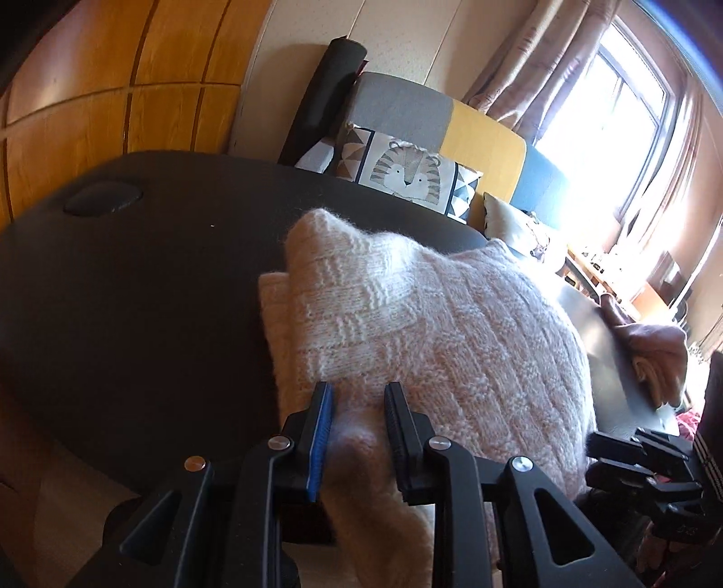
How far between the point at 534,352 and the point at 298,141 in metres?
1.13

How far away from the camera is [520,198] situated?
1.00 meters

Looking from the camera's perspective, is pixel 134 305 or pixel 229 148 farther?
pixel 229 148

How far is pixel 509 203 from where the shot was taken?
1.01 metres

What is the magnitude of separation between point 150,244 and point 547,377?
374 millimetres

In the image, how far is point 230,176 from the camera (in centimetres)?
40.0

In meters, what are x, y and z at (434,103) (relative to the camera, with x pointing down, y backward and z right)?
(-0.822, -0.831, 0.312)

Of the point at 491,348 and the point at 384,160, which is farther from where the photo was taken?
the point at 384,160

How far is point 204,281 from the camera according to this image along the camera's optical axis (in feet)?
0.72

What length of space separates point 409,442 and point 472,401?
0.07m

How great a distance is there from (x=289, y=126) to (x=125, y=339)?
1324 mm

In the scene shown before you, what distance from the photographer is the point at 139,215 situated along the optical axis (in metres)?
0.26

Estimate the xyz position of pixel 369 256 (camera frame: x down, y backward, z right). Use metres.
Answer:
(-0.035, -0.172, 0.009)

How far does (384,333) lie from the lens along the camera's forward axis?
0.503 ft

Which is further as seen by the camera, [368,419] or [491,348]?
[491,348]

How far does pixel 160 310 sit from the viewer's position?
0.594 feet

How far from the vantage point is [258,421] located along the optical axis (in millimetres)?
152

